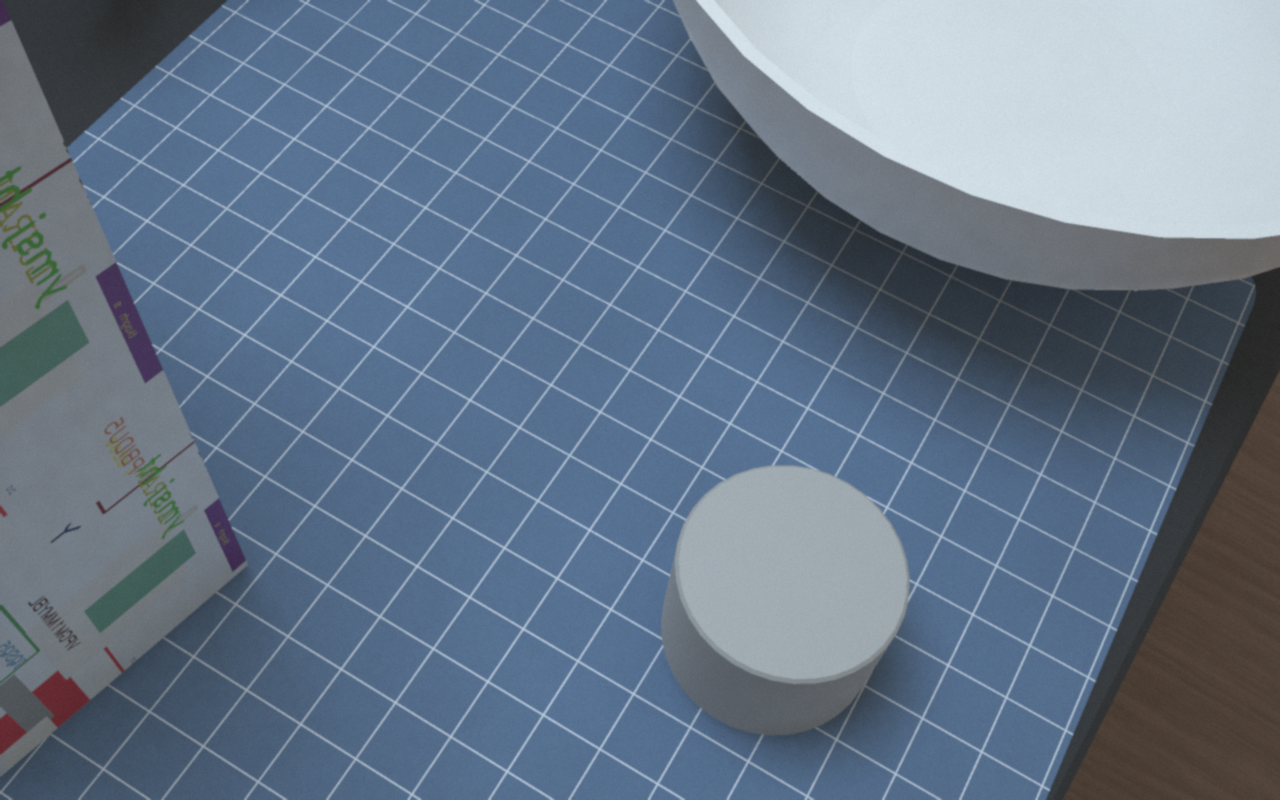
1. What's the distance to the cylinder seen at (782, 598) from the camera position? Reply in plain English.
Relative to the camera, the cylinder seen at (782, 598) sits at a depth of 237 millimetres.
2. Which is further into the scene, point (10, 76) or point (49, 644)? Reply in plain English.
When point (10, 76) and point (49, 644) are compared by camera distance, the farther is point (49, 644).
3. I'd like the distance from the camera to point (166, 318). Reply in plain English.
Point (166, 318) appears at a camera distance of 293 millimetres.
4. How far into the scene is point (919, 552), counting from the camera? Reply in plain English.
Relative to the camera, point (919, 552) sits at a depth of 277 millimetres.
